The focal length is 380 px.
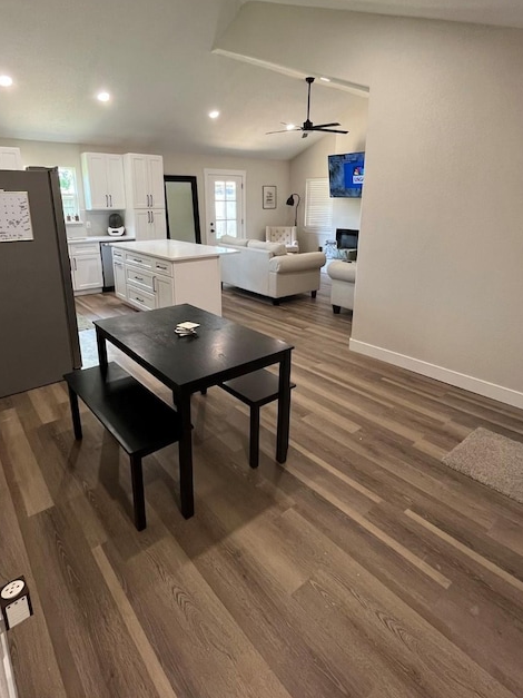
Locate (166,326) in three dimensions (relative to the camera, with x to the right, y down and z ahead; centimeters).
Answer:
(-56, -15, 224)

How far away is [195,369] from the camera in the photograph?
1.74 meters

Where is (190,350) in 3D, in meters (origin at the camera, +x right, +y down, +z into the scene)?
(-0.36, -0.01, 1.93)

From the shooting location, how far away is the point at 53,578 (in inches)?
62.3

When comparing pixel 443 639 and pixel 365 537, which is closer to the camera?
pixel 443 639

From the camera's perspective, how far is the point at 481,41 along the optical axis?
2387 mm

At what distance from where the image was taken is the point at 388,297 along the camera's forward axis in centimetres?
342

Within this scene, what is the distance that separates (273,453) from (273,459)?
0.05m

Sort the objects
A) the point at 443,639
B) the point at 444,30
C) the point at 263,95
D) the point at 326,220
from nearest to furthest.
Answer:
the point at 443,639 → the point at 444,30 → the point at 263,95 → the point at 326,220

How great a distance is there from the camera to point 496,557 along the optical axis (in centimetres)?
179

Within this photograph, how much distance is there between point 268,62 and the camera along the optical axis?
370cm

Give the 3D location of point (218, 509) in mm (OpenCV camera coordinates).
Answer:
(-208, 737, 1924)

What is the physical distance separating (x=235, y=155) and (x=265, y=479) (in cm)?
689

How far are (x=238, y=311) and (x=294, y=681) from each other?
4023mm

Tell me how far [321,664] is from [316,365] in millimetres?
2260

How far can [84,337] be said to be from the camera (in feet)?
13.0

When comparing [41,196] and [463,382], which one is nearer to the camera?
[41,196]

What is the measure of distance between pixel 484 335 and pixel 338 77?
2.44m

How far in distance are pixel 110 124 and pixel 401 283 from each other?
4.73 metres

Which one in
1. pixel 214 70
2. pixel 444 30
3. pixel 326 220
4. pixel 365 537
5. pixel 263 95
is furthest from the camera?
pixel 326 220

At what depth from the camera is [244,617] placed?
1499mm

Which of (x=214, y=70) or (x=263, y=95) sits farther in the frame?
(x=263, y=95)

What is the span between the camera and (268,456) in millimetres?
2290
